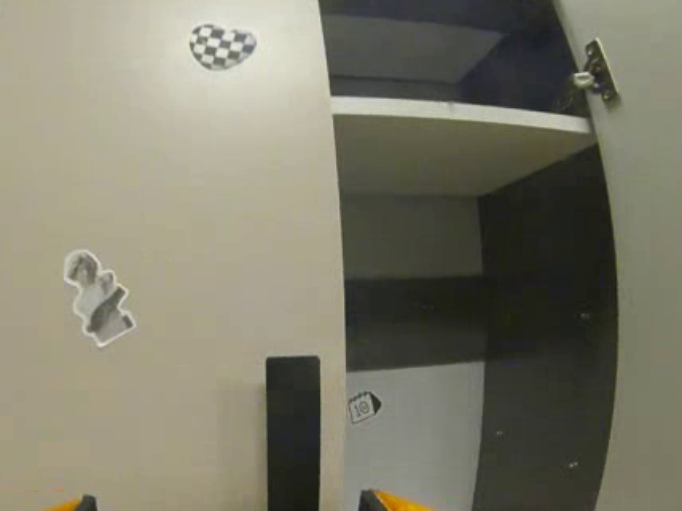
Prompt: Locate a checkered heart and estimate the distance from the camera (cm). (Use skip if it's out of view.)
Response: (220, 45), 30.8 cm

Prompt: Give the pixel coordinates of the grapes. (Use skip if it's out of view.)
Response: skip

